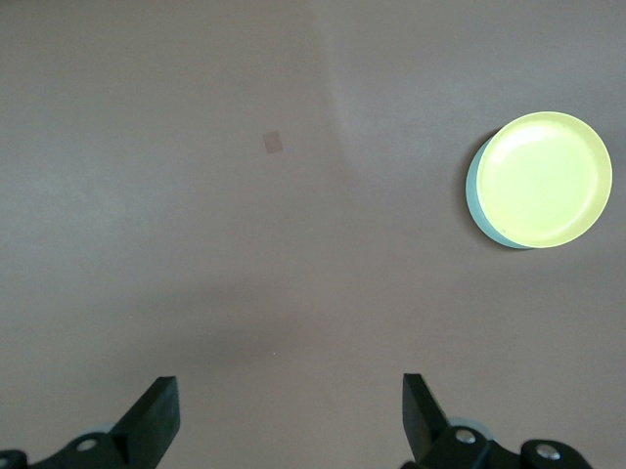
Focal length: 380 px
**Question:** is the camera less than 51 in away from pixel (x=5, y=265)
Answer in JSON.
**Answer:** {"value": true}

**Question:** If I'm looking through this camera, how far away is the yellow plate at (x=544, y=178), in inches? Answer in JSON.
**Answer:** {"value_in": 20.7}

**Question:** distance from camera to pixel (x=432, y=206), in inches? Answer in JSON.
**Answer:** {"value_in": 21.8}

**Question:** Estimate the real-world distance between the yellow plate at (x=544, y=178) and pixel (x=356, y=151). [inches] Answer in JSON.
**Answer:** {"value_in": 10.4}

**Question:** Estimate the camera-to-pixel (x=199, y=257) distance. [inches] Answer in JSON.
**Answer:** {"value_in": 22.3}

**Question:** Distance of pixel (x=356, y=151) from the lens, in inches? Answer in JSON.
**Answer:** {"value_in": 21.5}

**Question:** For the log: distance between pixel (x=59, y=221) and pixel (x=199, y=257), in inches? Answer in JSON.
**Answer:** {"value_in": 8.6}

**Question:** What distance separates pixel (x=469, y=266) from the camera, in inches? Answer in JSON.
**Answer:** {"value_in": 22.1}

